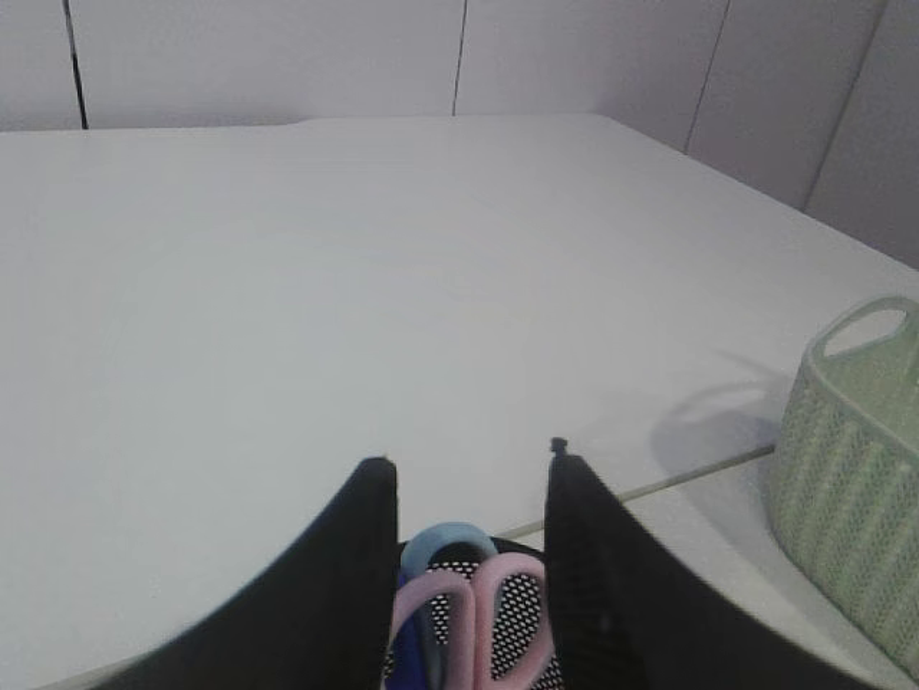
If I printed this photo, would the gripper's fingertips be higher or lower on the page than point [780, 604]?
In the photo, the gripper's fingertips appear higher than point [780, 604].

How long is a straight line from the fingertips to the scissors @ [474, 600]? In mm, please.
44 mm in a straight line.

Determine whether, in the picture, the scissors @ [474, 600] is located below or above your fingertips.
In the picture, the scissors @ [474, 600] is below the fingertips.

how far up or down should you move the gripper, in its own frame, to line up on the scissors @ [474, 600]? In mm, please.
Go 39 mm down.

